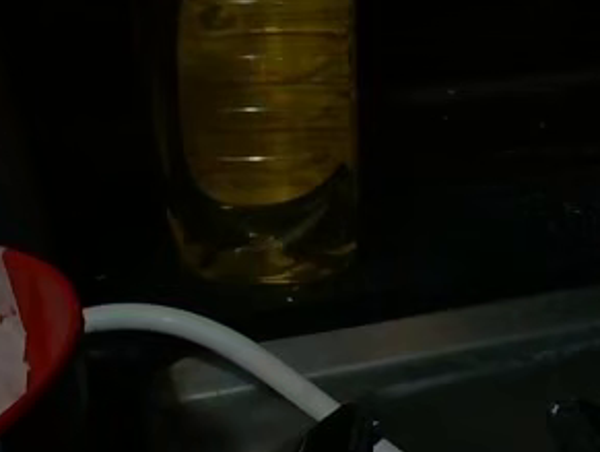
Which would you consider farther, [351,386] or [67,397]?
[351,386]

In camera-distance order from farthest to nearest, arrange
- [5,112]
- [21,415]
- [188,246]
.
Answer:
[188,246]
[5,112]
[21,415]

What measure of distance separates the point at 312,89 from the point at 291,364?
0.115 meters

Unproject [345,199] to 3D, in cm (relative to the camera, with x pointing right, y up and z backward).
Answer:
(2.1, 1.1, -37.8)

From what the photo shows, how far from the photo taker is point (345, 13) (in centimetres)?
34.9

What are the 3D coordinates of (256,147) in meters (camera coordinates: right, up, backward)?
(-0.017, 0.033, -0.368)

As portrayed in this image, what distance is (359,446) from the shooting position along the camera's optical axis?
0.098 meters

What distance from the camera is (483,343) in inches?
14.42

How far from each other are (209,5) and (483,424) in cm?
21.4

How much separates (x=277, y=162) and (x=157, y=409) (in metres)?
0.116

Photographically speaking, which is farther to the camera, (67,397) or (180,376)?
(180,376)

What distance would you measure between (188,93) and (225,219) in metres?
0.056

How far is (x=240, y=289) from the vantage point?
380 millimetres

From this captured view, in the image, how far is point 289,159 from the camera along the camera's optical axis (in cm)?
36.9

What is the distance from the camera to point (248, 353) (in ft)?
1.098

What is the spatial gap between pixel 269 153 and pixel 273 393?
0.102 meters

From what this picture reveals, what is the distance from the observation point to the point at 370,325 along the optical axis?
36.5cm

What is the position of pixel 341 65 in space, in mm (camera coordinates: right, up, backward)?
(18, 66, -356)

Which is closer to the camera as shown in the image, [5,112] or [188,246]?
[5,112]

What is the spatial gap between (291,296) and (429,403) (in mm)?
78

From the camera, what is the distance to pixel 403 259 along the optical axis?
393mm

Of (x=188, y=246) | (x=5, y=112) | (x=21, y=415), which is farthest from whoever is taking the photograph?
(x=188, y=246)

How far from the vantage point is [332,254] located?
1.249 feet
